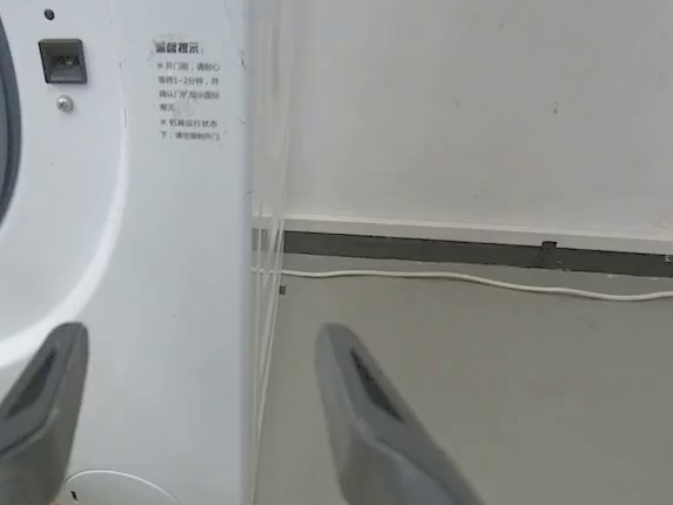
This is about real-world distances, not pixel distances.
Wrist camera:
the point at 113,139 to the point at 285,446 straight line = 19.1 inches
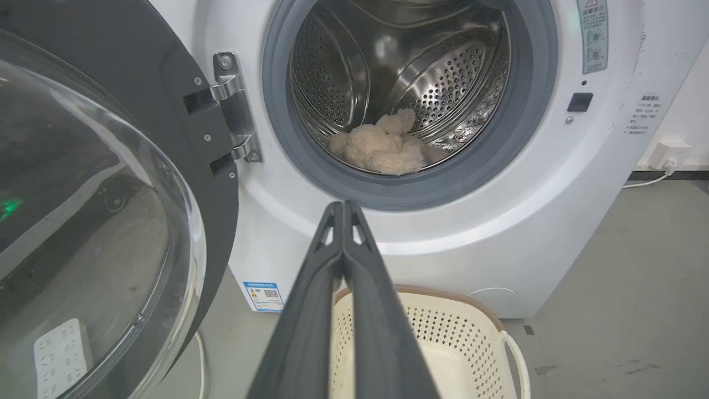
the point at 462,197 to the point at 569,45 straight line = 8.7 inches
